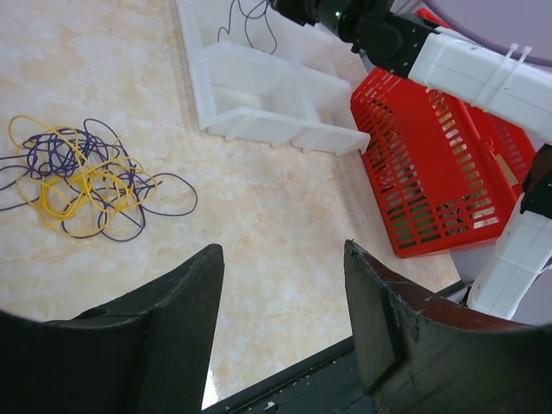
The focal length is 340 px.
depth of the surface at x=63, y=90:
406 mm
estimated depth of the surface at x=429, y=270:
722 mm
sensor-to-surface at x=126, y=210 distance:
394 mm
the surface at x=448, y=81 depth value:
374 mm
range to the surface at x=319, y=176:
628 mm
